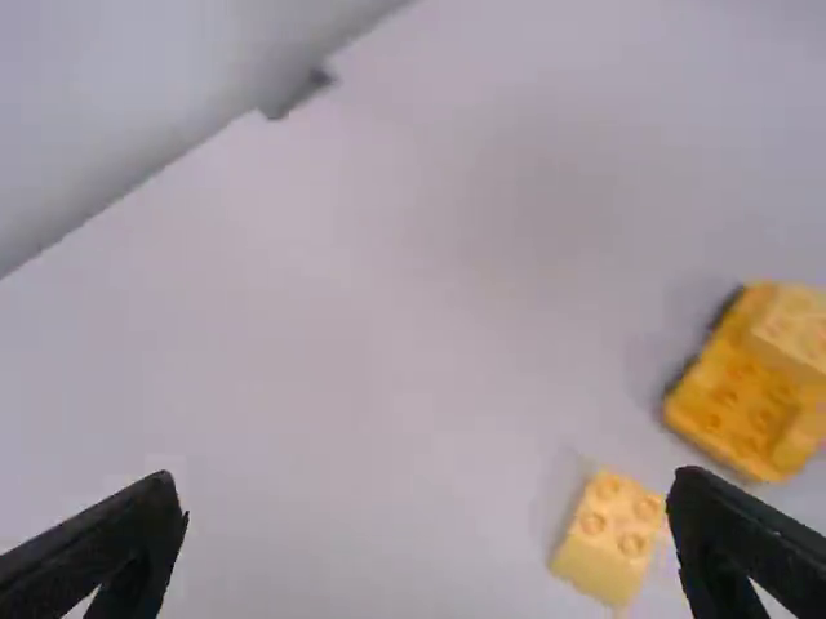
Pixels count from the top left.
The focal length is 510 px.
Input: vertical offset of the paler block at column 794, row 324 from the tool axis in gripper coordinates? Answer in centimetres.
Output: It's 2.8cm down.
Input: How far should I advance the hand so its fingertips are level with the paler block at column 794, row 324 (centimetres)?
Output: Roughly 12.6cm.
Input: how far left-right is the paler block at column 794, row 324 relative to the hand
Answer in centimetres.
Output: Best guess: 16.3cm to the right.
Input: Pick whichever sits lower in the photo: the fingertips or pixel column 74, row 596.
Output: In the photo, pixel column 74, row 596 appears lower than the fingertips.
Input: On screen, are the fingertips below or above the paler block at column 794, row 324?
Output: In the image, the fingertips are below the paler block at column 794, row 324.
